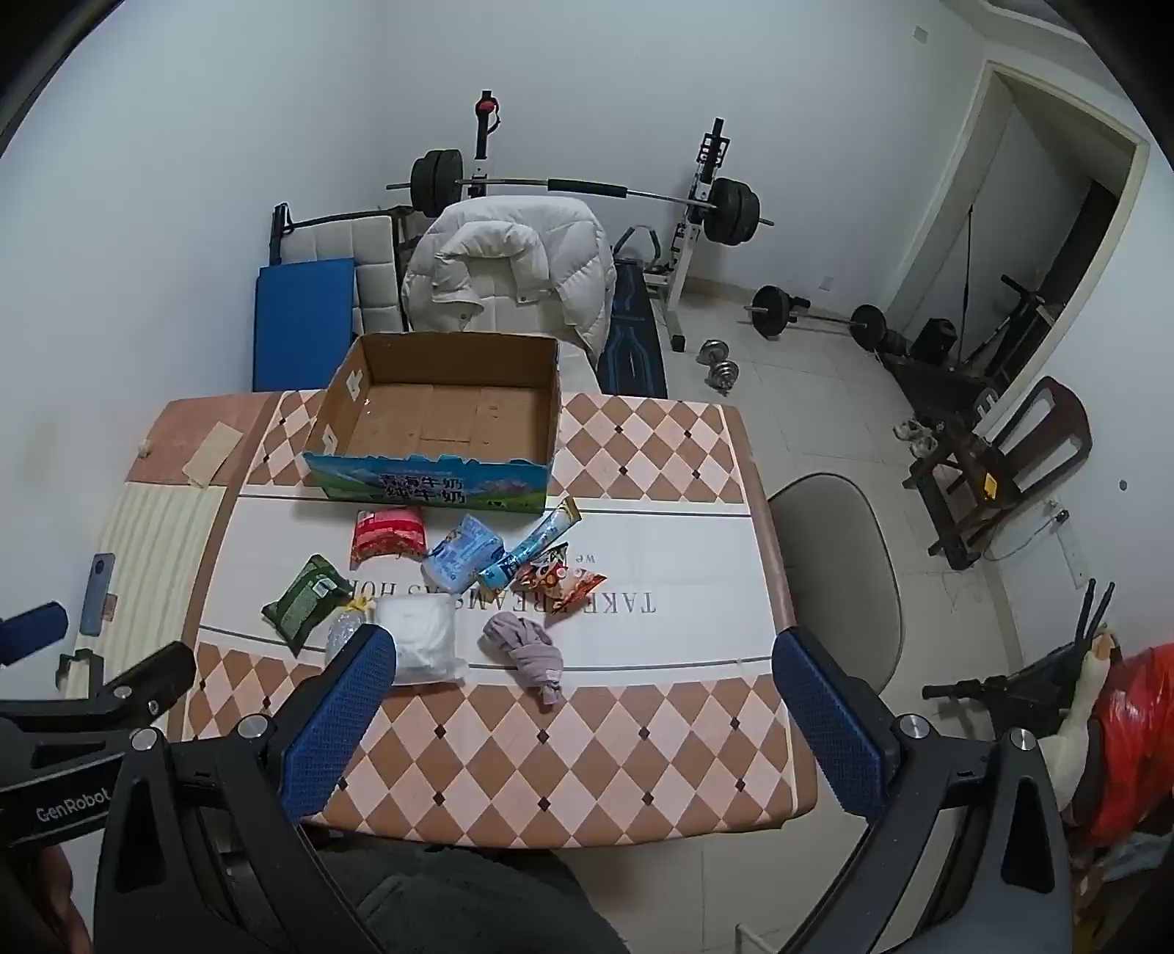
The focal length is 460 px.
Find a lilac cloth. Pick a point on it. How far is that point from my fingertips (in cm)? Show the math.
Where the fingertips would meet: pixel (583, 620), depth ≈ 12.9 cm
Lilac cloth: pixel (523, 641), depth ≈ 46.4 cm
Forward = object depth − fingertip depth = 46.4 − 12.9 = 33.5 cm
Right of the fingertips ≈ -6.1 cm
Down from the fingertips ≈ 11.8 cm
Straight-line distance = √(forward² + right² + down²) = √(33.5² + (-6.1)² + 11.8²) = 36.0 cm
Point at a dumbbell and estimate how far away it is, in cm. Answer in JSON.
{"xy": [715, 352], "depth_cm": 183.5}
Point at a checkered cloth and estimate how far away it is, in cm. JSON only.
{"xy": [450, 763], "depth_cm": 41.4}
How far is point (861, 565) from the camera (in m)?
0.497
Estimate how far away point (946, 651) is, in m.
1.240
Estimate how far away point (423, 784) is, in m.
0.396
